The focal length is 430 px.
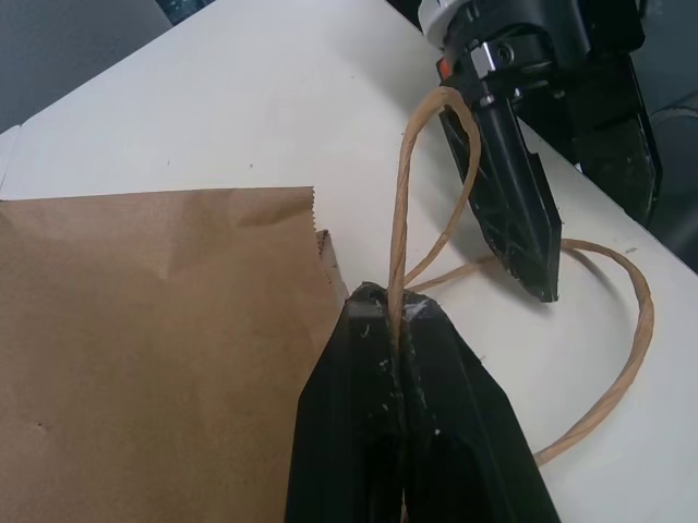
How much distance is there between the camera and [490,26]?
14.0 centimetres

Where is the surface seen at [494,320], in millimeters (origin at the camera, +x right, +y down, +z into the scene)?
(55, 21, 162)

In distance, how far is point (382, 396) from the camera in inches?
2.44

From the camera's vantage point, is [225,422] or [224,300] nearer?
[225,422]

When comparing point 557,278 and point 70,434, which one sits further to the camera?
point 557,278

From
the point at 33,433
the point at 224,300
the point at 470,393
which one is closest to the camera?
the point at 470,393

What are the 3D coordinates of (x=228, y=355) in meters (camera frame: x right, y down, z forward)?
(-0.032, 0.025, 0.117)

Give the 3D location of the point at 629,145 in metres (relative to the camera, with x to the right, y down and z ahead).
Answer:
(0.108, -0.046, 0.165)

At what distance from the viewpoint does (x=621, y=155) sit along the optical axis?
0.169m

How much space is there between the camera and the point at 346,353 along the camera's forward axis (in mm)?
69

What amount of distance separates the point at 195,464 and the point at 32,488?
0.031m

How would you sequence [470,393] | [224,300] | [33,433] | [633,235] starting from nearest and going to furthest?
1. [470,393]
2. [33,433]
3. [224,300]
4. [633,235]

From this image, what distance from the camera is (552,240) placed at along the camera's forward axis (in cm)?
14.4

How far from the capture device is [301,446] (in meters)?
0.059

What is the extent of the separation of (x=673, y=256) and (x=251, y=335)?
0.148 metres

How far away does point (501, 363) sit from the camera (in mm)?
154

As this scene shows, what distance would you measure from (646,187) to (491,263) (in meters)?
0.064

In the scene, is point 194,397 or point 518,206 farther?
point 518,206

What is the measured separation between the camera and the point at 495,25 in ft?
0.458

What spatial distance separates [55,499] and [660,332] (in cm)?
17.1

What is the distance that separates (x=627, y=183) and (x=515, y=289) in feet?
0.205

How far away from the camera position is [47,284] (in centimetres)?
11.6

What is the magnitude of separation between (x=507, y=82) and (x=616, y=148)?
0.062m
